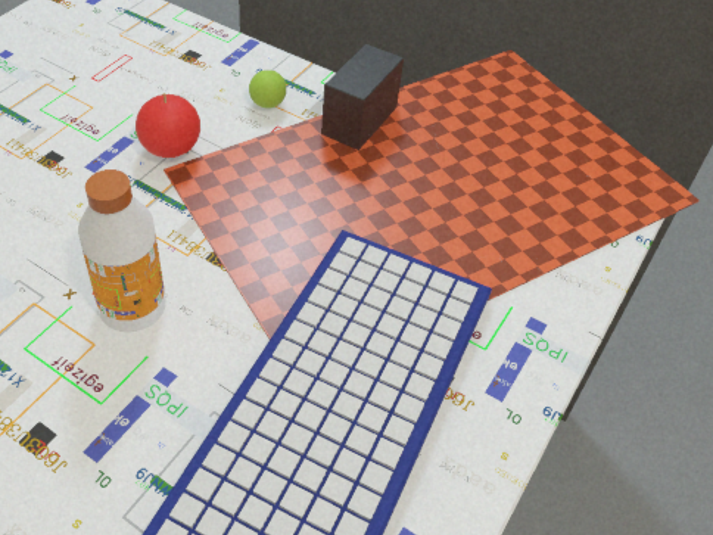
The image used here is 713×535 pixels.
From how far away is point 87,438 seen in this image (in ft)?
1.79

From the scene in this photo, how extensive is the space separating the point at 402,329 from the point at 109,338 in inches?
8.75

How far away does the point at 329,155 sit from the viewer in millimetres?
745

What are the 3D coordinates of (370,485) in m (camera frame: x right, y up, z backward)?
(0.008, -0.138, -0.523)

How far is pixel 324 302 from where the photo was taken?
61.3 cm

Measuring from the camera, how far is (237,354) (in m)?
0.60

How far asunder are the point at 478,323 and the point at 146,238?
0.868 ft

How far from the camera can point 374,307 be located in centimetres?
61.6

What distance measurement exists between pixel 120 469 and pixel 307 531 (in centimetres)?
13.4

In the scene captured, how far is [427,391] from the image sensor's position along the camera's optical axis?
57.2cm

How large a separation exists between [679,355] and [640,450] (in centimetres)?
24.6

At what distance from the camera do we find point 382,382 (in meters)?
0.58

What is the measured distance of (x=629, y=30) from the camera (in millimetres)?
977

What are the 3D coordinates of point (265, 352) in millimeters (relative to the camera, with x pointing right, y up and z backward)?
(-66, -62, -583)
